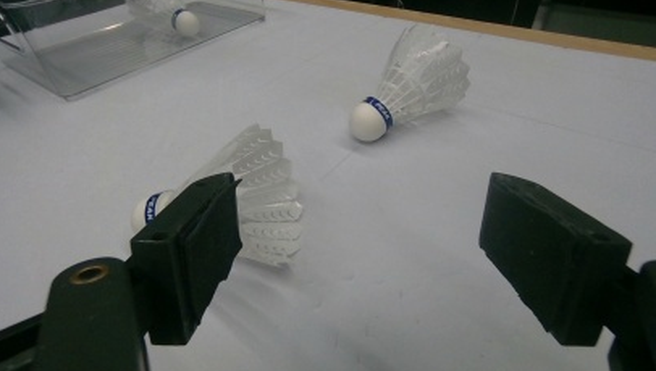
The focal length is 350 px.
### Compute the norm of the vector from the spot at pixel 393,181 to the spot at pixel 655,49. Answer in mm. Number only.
354

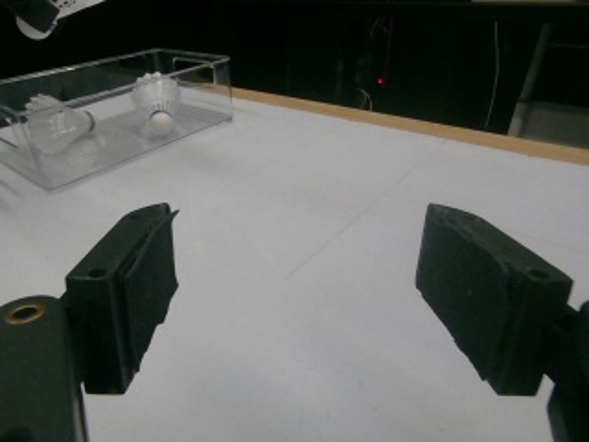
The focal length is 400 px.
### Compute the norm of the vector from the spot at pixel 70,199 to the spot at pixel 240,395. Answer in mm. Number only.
258

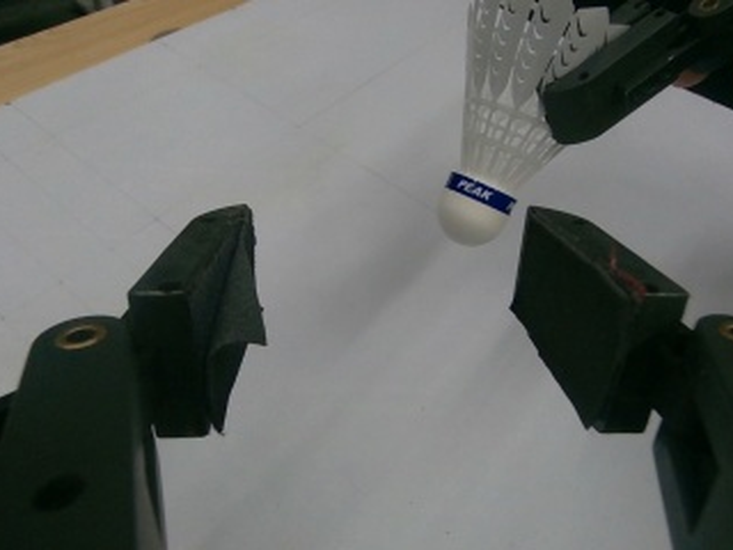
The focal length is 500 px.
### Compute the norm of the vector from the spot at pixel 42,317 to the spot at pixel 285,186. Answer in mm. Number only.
150

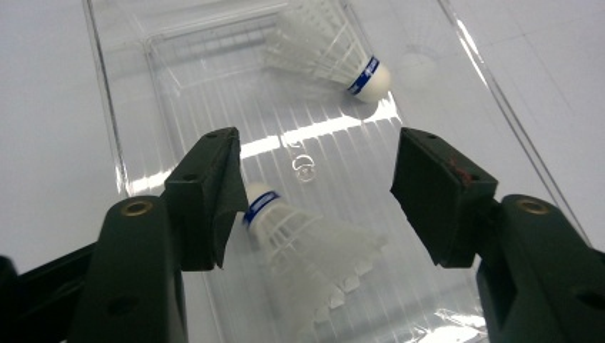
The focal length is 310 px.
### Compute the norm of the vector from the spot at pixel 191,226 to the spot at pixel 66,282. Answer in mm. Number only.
27

